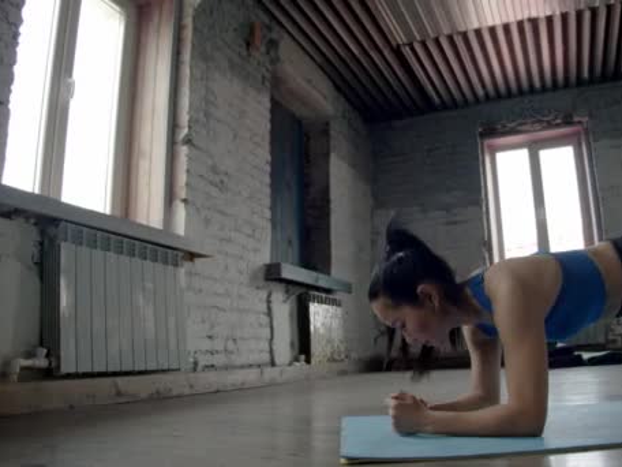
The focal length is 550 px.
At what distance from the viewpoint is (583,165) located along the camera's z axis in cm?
619

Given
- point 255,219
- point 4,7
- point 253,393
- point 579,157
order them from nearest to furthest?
point 4,7, point 253,393, point 255,219, point 579,157

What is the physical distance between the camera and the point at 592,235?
5963 mm

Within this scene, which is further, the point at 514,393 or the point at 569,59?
the point at 569,59

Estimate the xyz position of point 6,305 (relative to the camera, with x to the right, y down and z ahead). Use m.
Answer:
(-1.24, 0.29, 2.32)

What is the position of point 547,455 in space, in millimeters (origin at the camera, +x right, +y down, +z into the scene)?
(451, 423, 1016)

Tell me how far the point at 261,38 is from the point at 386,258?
3582mm

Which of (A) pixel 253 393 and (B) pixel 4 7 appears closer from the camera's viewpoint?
(B) pixel 4 7

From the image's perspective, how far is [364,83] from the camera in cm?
604

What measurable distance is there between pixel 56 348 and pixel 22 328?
0.53 ft

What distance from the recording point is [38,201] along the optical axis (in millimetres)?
2404

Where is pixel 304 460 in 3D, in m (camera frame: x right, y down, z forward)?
(-0.01, 0.46, 1.11)

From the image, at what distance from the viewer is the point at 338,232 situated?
19.1 feet

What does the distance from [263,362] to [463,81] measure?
12.6ft

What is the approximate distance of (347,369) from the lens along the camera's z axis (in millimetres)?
5515

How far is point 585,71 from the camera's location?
5.84m

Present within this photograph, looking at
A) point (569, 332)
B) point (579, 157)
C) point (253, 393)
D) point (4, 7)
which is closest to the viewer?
point (569, 332)

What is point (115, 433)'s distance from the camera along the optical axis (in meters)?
1.62

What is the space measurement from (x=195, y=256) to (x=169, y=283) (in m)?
0.34

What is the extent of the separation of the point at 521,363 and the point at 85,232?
2.20 meters

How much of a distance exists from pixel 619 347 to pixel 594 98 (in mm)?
2825

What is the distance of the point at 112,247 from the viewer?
2.83 metres
